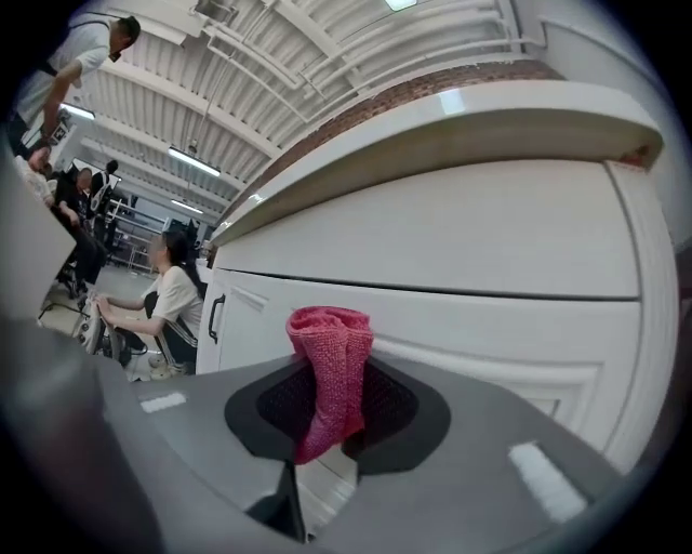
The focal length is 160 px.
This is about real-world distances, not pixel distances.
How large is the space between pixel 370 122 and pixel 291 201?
0.432 feet

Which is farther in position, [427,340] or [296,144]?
[296,144]

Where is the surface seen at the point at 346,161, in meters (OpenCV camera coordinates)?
(0.002, -0.095, 0.123)

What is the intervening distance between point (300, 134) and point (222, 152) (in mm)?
1785

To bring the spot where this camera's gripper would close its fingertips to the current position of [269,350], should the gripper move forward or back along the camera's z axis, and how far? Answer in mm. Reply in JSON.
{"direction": "forward", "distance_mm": 73}

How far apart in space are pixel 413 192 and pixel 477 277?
7.6 centimetres

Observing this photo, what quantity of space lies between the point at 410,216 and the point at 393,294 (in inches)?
2.24

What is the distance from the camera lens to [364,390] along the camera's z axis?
8.4 centimetres

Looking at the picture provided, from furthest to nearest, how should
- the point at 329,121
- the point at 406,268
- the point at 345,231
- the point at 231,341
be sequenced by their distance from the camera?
the point at 329,121 > the point at 231,341 > the point at 345,231 > the point at 406,268

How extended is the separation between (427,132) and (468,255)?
0.084 m

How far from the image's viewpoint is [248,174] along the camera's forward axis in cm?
300.3

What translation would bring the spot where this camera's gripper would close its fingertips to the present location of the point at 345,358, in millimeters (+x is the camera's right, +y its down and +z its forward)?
(7, -7, -25)

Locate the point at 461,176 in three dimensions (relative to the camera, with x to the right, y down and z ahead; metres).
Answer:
(0.081, -0.067, 0.090)

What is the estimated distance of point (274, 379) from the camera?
6.1 cm

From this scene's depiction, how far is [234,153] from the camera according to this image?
7.880 feet

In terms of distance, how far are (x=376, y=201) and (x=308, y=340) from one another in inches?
4.65

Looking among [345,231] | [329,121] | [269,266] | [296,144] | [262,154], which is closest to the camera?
[345,231]

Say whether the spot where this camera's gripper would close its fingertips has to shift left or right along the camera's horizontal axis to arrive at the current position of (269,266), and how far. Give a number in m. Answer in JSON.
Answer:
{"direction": "left", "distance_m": 0.102}

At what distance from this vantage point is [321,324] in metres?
0.091

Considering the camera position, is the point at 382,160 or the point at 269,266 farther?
the point at 269,266

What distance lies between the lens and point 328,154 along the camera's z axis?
0.134 metres

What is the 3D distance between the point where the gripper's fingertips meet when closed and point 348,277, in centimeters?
5.6

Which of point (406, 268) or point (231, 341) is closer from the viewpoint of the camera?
point (406, 268)

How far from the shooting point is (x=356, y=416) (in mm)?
81

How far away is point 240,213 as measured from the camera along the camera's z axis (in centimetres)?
28.8

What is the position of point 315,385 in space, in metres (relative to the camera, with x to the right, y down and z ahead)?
(-0.018, 0.067, 0.085)

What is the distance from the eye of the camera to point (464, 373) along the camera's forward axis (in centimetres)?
6.8
